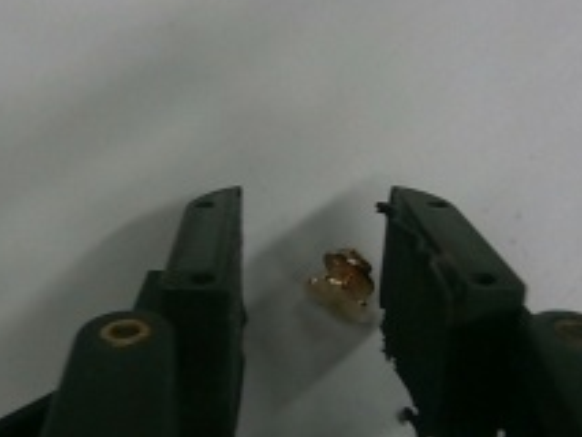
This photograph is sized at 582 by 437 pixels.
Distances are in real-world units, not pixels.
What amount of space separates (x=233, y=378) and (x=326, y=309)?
4.0 cm

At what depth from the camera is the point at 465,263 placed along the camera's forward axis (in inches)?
2.99

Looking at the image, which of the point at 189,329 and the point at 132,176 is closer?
the point at 189,329

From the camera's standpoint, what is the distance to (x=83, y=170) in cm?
11.9

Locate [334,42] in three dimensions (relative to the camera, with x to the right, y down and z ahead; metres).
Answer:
(0.009, -0.037, 0.127)

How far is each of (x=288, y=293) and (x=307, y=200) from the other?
19 millimetres

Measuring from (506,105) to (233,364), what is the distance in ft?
0.272

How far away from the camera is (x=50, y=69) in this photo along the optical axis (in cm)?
12.3

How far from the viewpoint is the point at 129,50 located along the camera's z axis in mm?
125

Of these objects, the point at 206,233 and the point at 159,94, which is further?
the point at 159,94

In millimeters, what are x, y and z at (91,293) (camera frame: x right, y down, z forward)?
(-39, 15, 115)

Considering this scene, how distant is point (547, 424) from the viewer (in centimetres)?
6.2

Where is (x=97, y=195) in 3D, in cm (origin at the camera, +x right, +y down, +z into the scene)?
(-3.9, -0.5, 11.8)

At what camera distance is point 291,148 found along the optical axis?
0.122m

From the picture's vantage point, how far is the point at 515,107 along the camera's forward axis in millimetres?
126

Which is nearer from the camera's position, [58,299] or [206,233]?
[206,233]

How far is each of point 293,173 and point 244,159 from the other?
10mm

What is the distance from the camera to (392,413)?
11.3 centimetres

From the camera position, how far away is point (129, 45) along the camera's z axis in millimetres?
125

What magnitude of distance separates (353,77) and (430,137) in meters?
0.020

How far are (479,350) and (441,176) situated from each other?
5.5 cm
